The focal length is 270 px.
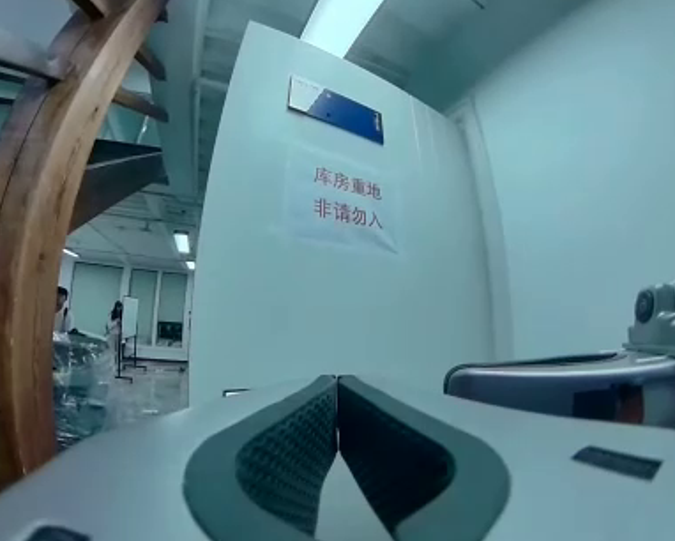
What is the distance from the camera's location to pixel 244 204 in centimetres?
46.9

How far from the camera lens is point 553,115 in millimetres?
623

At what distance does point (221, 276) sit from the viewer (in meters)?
0.43

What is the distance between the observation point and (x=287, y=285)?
1.617 feet

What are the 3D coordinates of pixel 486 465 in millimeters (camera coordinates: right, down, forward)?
(34, 46, 50)

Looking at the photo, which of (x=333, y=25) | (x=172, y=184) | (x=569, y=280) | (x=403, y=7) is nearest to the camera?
(x=569, y=280)

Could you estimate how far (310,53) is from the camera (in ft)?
1.95

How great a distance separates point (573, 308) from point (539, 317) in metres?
0.10

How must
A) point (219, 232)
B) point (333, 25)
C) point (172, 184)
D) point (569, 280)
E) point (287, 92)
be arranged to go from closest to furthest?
1. point (219, 232)
2. point (287, 92)
3. point (569, 280)
4. point (333, 25)
5. point (172, 184)

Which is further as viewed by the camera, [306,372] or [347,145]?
[347,145]

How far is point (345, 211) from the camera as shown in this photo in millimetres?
583

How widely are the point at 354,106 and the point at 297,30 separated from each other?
0.84m

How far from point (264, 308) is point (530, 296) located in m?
0.77

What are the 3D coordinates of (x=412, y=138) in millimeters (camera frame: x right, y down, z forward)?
(235, -407, 752)

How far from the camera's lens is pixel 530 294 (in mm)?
719

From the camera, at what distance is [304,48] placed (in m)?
0.59

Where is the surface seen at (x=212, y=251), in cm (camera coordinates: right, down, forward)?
(-21.3, -3.0, 43.1)

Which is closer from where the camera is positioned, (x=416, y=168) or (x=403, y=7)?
(x=416, y=168)

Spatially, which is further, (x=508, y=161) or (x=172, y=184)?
(x=172, y=184)

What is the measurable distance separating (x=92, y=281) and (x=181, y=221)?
252.7 cm

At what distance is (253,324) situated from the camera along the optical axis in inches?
17.81

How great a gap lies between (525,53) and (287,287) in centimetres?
113.3

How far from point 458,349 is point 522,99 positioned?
86.7cm
